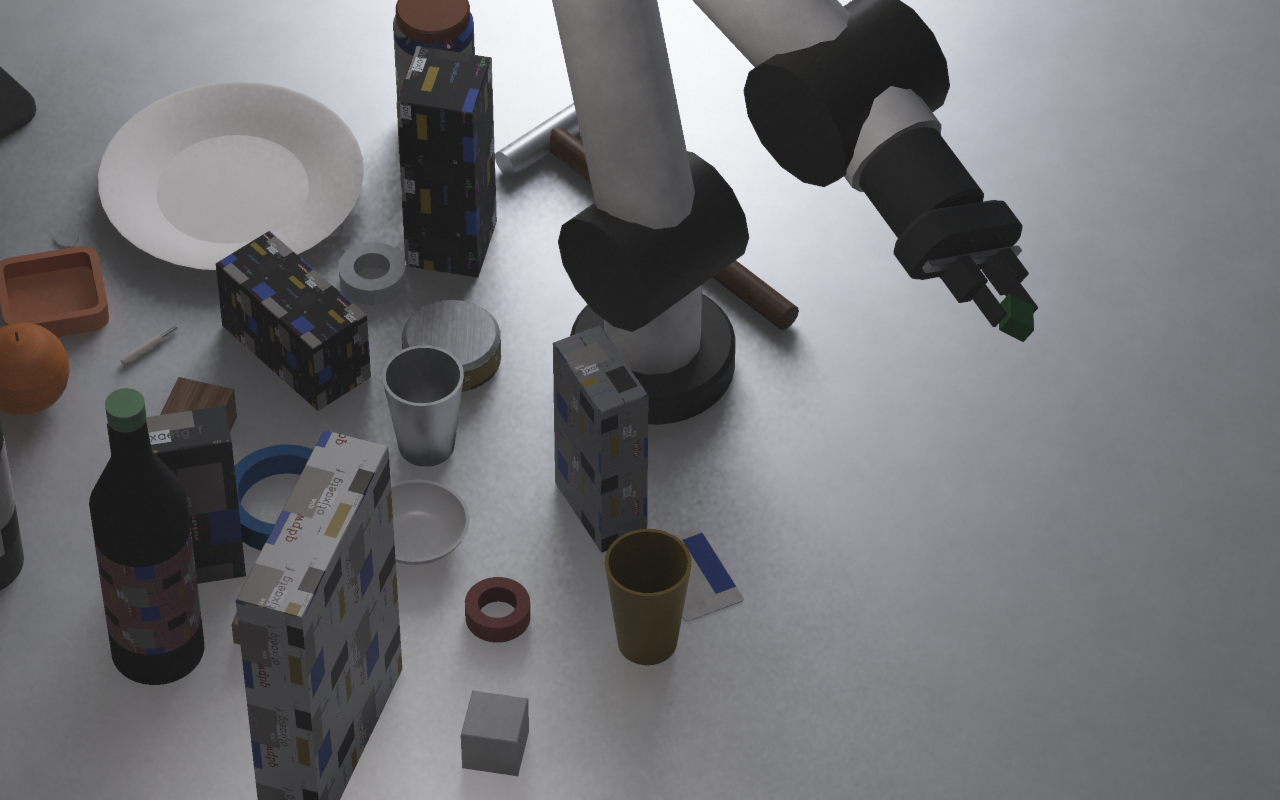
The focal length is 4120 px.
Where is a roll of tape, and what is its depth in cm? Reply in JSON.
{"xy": [372, 287], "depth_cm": 359.4}
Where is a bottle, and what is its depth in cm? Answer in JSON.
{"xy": [145, 553], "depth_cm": 320.4}
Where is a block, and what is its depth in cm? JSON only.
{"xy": [495, 733], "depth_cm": 324.1}
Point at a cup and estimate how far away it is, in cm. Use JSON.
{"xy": [647, 593], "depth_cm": 326.1}
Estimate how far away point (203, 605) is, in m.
3.383
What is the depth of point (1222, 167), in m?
3.723
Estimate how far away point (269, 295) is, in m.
3.504
